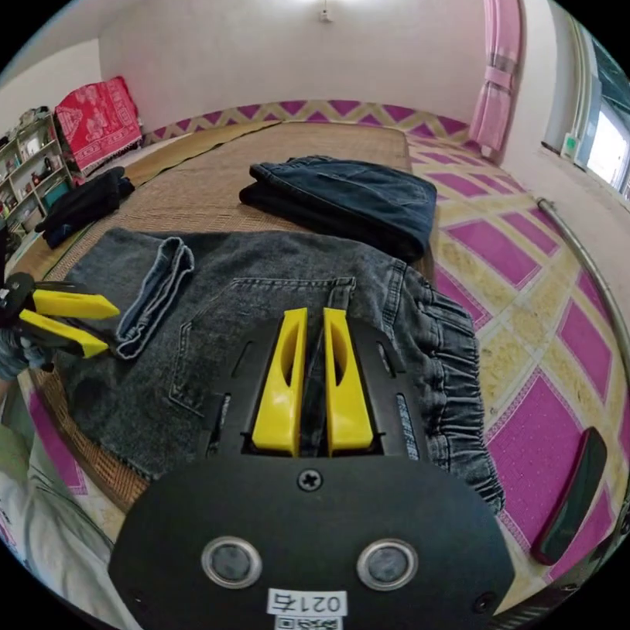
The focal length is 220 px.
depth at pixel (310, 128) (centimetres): 108.3
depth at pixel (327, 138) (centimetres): 86.3
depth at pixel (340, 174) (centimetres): 38.8
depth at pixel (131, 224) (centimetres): 42.8
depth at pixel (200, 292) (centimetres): 25.3
